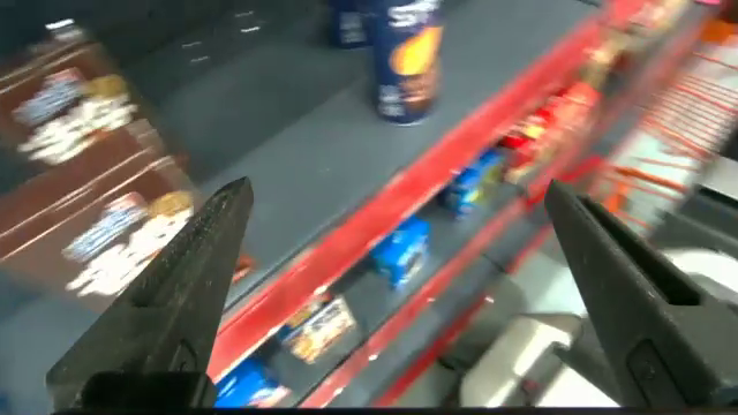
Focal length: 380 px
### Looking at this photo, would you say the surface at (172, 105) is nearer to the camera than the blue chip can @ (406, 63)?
No.

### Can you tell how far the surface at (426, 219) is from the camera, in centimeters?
77.2 centimeters.

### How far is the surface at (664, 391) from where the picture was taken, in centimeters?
7.2 centimeters.

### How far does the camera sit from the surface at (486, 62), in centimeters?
42.9 centimeters.

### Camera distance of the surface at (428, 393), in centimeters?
104.5 centimeters.

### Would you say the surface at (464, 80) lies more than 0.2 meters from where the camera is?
Yes.

